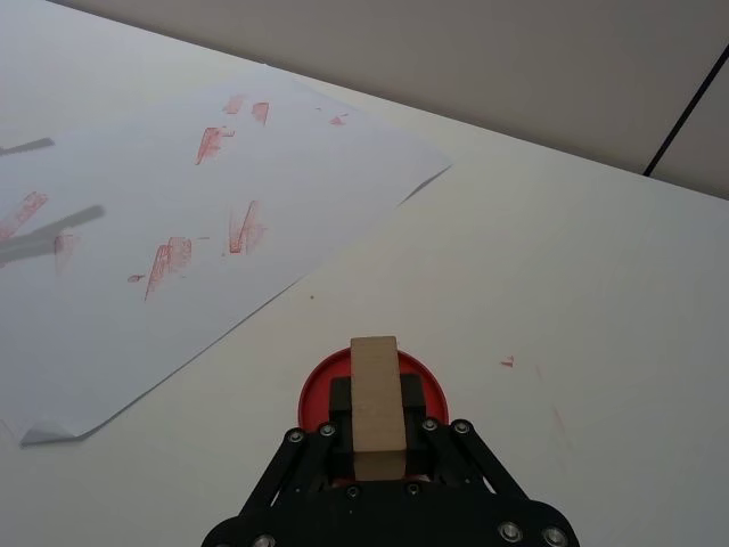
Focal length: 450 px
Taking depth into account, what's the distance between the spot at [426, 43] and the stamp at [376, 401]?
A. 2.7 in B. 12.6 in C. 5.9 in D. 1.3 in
B. 12.6 in
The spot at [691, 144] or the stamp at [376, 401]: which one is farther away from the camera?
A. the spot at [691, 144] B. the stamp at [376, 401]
A. the spot at [691, 144]
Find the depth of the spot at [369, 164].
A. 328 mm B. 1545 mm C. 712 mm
A. 328 mm
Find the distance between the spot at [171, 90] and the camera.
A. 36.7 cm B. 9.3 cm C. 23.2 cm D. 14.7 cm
A. 36.7 cm
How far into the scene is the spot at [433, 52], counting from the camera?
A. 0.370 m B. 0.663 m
A. 0.370 m
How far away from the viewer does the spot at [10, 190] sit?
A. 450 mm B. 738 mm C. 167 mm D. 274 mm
D. 274 mm
